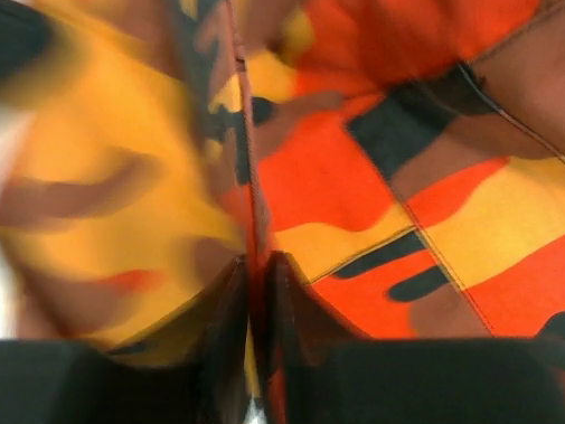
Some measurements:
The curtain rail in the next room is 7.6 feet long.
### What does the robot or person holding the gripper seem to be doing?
It seems to be handling a piece of patterned fabric.

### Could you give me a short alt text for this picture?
Close-up of orange camouflage fabric at a gripper

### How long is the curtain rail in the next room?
7.6 feet

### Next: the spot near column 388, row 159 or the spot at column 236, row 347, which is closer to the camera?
The spot at column 236, row 347.

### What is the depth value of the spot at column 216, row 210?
202 mm.

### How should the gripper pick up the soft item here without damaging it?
Pinch a fold and lift gently

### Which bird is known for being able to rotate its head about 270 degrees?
The owl

